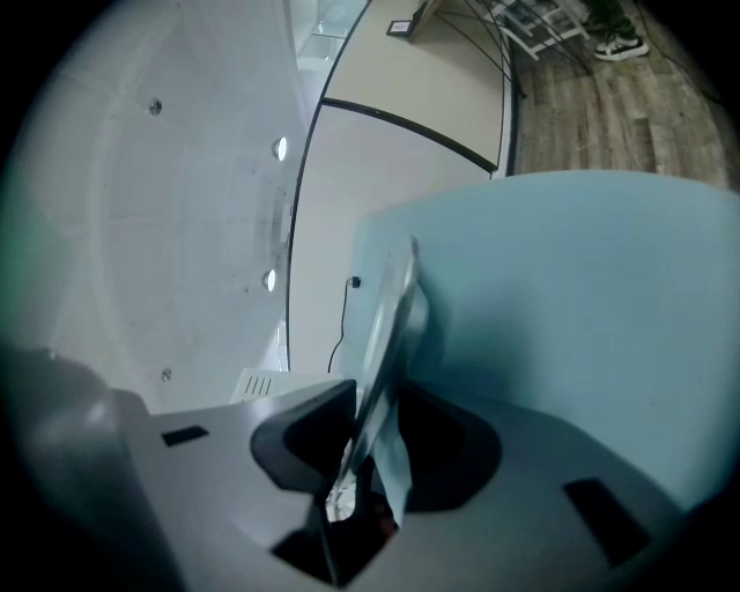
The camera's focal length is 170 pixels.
nearest to cam (the spot at <332, 170>|the spot at <332, 306>) - The spot at <332, 170>
the spot at <332, 170> ↔ the spot at <363, 189> distance - 140 millimetres
3D distance between the spot at <377, 257> and the spot at <325, 254> - 380 millimetres
farther from lens, the spot at <325, 254> or the spot at <377, 257> - The spot at <325, 254>
point-to-point distance the spot at <332, 306>–the spot at <235, 184> - 4475 millimetres
sensor-to-spot at <315, 143> distance - 515 millimetres
depth to the spot at <363, 189> - 626 millimetres
the spot at <235, 184> camera depth - 2900 millimetres
